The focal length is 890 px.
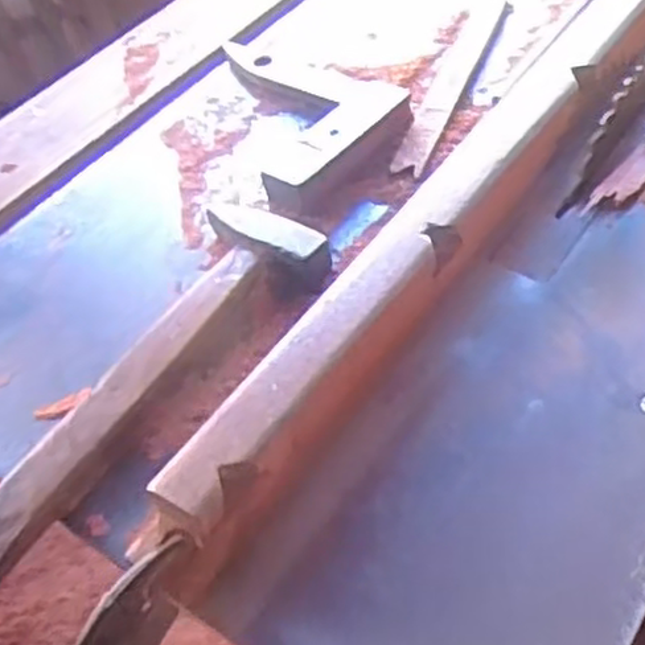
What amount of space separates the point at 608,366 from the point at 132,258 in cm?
33.6

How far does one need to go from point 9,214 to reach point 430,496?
413mm

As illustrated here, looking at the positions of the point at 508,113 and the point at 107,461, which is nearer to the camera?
the point at 107,461

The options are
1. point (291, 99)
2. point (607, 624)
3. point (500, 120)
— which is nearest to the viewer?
point (607, 624)

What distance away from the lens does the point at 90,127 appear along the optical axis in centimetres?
75.8

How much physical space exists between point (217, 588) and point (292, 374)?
11.3cm

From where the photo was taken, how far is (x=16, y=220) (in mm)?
688

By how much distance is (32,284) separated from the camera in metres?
0.633

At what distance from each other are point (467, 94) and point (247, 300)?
0.867 feet

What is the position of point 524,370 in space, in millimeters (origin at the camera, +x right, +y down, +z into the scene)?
(117, 28, 513)

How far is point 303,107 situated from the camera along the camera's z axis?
2.357ft

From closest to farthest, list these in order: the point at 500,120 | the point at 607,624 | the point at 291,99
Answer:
the point at 607,624
the point at 500,120
the point at 291,99

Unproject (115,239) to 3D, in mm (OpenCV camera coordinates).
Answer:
(-149, -60, 655)

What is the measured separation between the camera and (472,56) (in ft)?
2.410

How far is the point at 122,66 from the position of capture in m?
0.810

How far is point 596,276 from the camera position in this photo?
55.2 cm

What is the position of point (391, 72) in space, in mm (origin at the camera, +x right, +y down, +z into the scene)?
(58, -211, 740)

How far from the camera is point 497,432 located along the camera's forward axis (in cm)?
48.6

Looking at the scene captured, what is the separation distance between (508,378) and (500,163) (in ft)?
0.487

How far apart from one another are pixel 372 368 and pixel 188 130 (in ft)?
1.018

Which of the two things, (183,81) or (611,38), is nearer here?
(611,38)

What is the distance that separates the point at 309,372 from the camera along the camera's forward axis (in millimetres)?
485

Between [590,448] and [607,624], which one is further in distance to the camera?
[590,448]
